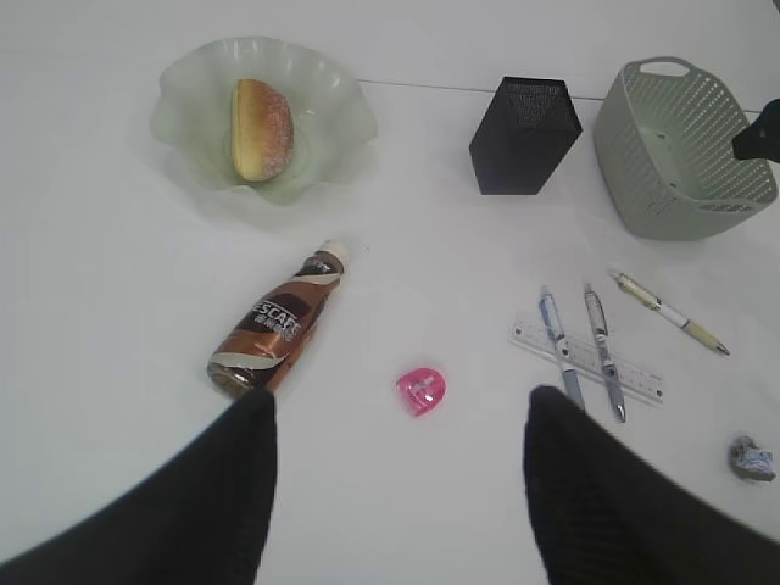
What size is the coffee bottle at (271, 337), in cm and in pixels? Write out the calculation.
True size ≈ 16.6 cm
Edges: (226, 394), (344, 247)
Size in pixels = √((344 − 226)² + (394 − 247)²) = 189 px
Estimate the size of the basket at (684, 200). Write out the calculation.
True size ≈ 22.4 cm
Edges: (633, 62), (715, 234)
Size in pixels = √((715 − 633)² + (234 − 62)²) = 191 px
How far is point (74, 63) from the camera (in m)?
0.64
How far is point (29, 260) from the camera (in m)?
0.53
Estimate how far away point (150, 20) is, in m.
0.70
